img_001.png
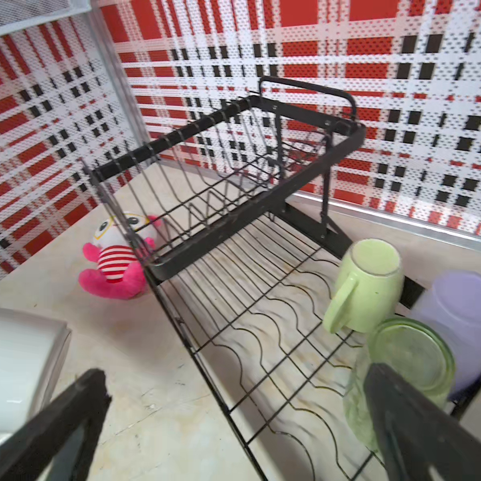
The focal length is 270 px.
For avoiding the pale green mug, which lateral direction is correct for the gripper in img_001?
Left.

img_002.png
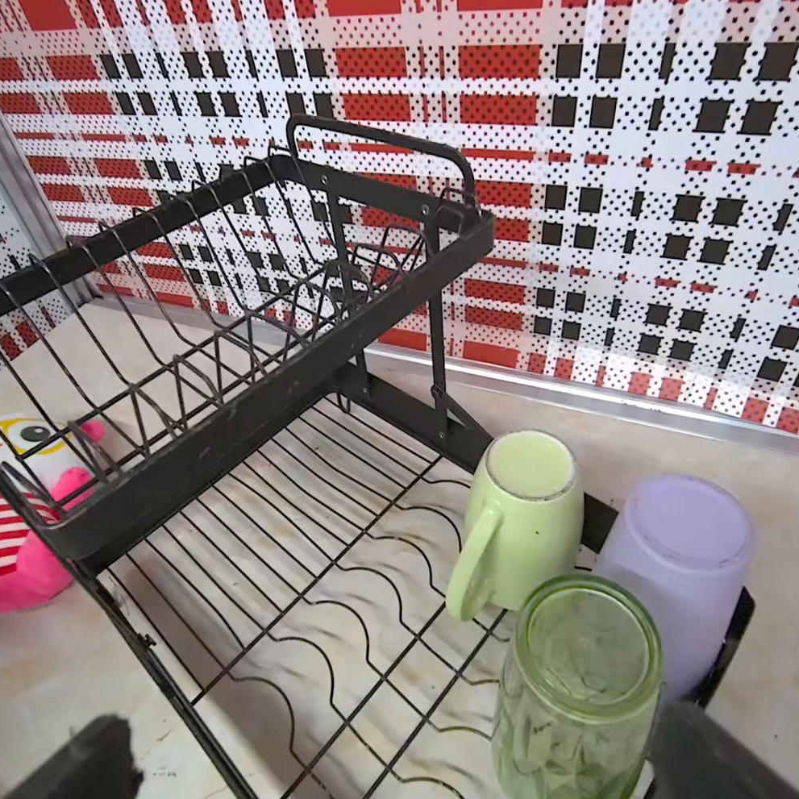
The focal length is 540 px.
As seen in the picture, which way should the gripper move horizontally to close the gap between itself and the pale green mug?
Right.

